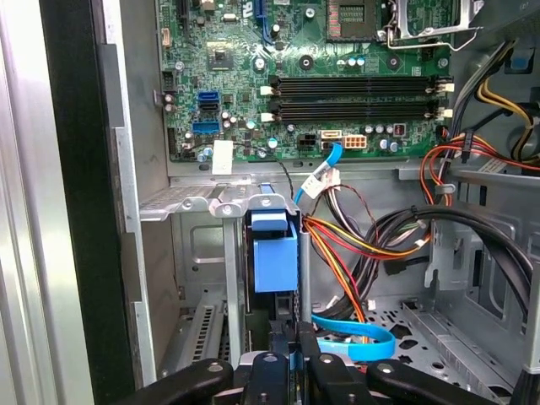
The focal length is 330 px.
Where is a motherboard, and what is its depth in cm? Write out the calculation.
Pixel: (285, 79)
Opposite edges: (162, 81), (450, 81)
Apparent span = 450 - 162 = 288 px
Actual span ≈ 23.7 cm
Distance = focal length * actual span / apparent span = 330 * 23.7 / 288 = 27.2 cm
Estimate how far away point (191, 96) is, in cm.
27.8
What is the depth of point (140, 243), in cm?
14.5
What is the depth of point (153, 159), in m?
0.26
